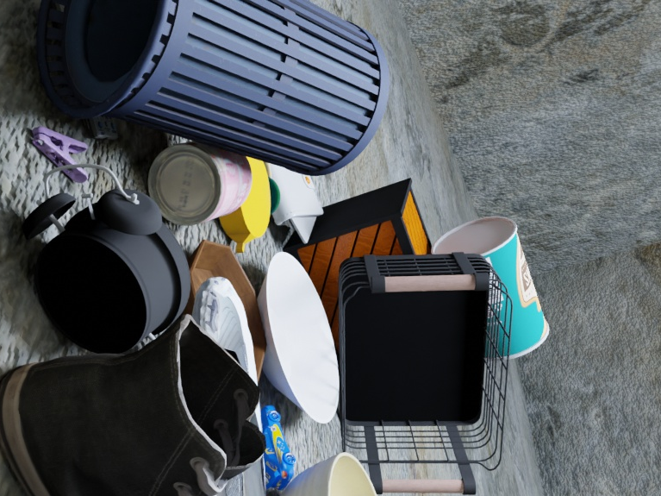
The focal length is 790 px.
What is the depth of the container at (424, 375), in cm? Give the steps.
Endpoints: (424, 254), (424, 492)
Physical span ~ 25.1 cm
Span in pixels = 492 - 254 = 238 px
Depth = focal length * physical span / span in pixels = 790 * 25.1 / 238 = 83.3 cm
